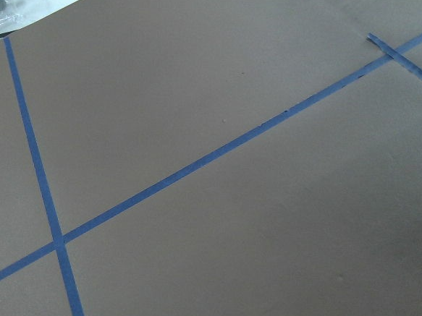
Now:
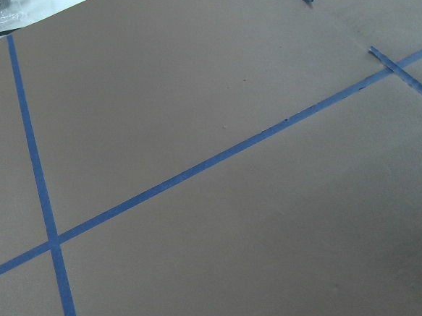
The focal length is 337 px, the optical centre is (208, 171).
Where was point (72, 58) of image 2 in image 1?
[69, 58]
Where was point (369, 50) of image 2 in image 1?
[367, 38]
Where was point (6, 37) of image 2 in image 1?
[2, 39]
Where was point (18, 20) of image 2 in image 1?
[14, 22]
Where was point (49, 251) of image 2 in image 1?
[55, 251]
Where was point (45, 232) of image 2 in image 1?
[50, 232]
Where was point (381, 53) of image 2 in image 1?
[380, 39]
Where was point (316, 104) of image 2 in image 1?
[316, 94]
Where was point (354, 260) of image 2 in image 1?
[358, 249]
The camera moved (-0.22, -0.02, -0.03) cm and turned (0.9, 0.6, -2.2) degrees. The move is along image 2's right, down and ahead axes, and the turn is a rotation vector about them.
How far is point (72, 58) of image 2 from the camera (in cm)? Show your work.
Same point in image 1: (69, 58)
Lens distortion: small
Corrected for the turn = (69, 58) rotated by (-0.9, -0.6, 2.2) degrees = (70, 58)
Shift in x = 70 − 72 = -2 px, too small to triangulate
Depth ≈ 48.1 cm
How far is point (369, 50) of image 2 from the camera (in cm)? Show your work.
Same point in image 1: (367, 38)
Lens distortion: small
Corrected for the turn = (367, 38) rotated by (-0.9, -0.6, 2.2) degrees = (367, 51)
Shift in x = 367 − 369 = -2 px, too small to triangulate
Depth ≈ 38.8 cm
